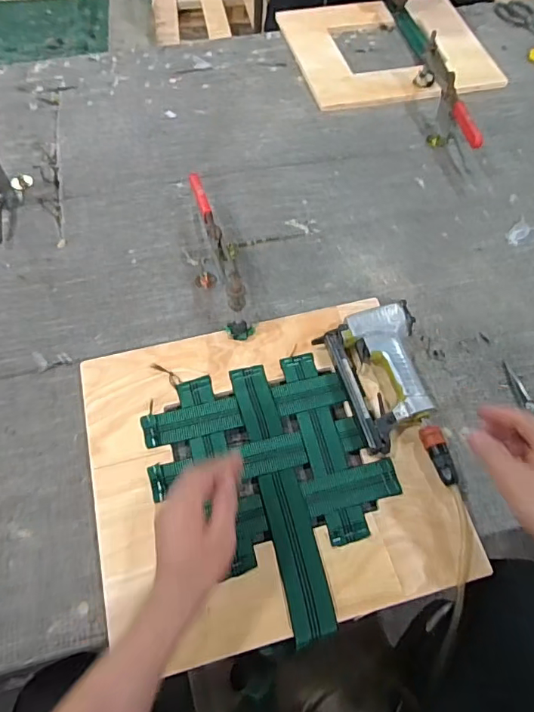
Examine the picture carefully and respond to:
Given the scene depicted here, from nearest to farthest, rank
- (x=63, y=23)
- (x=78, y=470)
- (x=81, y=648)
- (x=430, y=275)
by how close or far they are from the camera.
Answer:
(x=81, y=648) → (x=78, y=470) → (x=430, y=275) → (x=63, y=23)

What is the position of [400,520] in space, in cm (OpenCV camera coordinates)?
(15.8, 19.4, 56.8)

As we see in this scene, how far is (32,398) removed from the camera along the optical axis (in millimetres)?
684

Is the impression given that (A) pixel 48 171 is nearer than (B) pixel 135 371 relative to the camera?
No

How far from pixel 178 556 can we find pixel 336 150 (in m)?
0.793

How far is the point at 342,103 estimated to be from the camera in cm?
103.3

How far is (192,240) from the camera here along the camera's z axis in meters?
0.835

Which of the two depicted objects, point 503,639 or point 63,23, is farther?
point 63,23

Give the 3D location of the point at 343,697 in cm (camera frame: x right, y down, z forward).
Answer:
(15.0, 66.8, 94.3)

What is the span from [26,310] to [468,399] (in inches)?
25.98

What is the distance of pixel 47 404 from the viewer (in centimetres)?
67.6

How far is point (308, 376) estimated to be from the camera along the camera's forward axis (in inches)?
26.47

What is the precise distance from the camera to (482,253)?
80.3 cm

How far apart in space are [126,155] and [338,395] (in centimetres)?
65.4

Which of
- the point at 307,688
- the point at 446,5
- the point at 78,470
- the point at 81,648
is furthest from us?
the point at 446,5

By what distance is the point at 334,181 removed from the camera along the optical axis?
899 millimetres

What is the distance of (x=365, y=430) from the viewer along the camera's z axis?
600 millimetres

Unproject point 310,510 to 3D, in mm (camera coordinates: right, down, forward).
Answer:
(52, 183, 576)

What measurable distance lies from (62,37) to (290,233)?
2030 millimetres

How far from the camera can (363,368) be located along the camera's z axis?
66.8cm

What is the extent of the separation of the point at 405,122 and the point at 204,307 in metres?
0.604

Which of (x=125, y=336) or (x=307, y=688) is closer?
(x=125, y=336)

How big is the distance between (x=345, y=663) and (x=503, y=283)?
2.664ft
